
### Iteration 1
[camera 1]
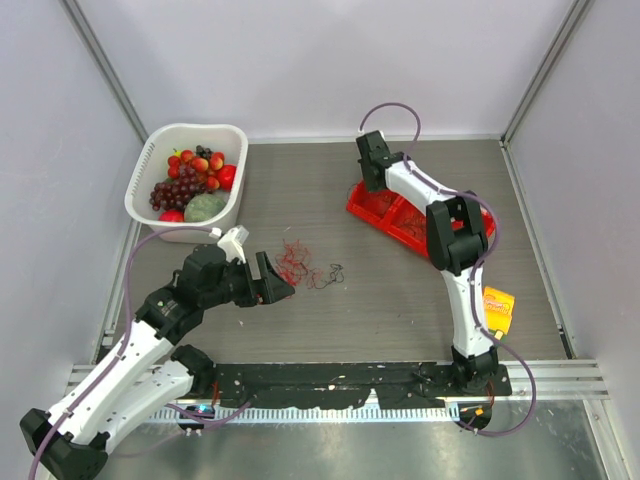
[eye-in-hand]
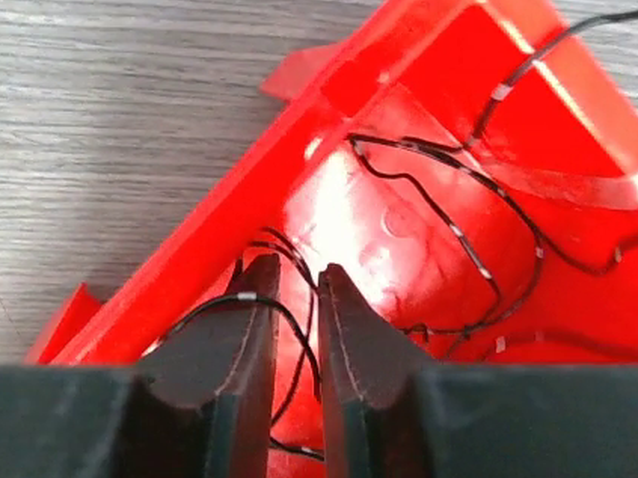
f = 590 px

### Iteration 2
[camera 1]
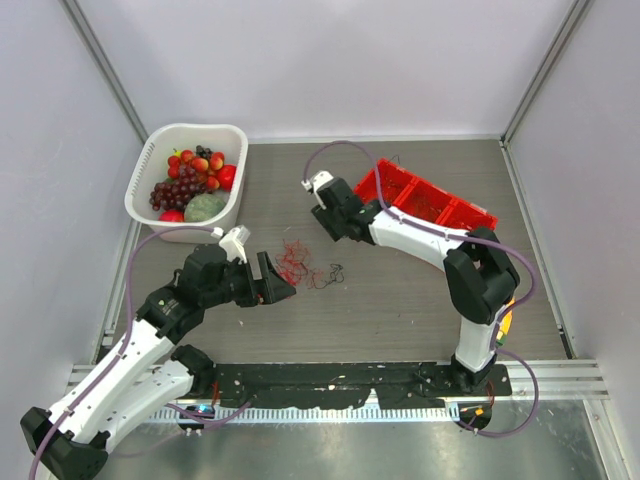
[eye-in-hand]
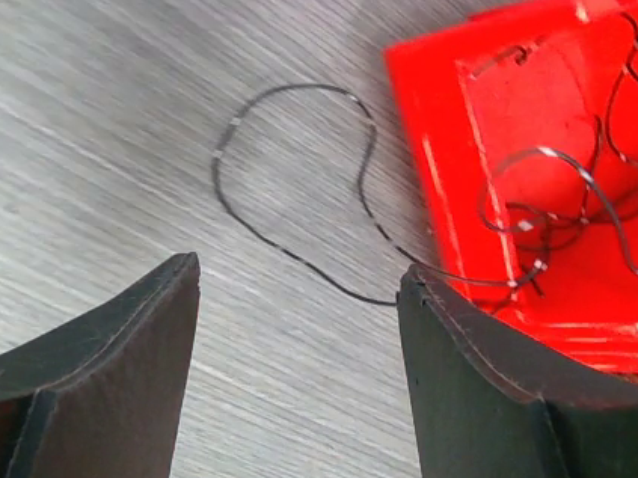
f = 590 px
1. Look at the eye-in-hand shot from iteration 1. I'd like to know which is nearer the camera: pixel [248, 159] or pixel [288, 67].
pixel [248, 159]
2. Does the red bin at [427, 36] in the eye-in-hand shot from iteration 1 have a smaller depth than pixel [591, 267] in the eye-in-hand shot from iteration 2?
Yes.
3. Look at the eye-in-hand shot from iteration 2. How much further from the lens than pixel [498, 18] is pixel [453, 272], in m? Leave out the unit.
0.047
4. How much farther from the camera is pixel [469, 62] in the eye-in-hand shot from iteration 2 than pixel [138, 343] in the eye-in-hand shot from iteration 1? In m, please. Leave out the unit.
0.095
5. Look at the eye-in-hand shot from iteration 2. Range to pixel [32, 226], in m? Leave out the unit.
0.204
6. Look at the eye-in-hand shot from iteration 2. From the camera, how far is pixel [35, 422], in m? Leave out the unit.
0.062
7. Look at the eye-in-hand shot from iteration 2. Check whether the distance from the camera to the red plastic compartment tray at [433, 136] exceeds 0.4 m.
No.
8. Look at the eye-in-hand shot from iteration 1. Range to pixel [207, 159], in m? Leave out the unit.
0.171
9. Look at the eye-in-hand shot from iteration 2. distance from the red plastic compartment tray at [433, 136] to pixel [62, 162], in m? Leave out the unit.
0.131
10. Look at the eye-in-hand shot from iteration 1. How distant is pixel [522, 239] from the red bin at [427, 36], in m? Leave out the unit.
0.115
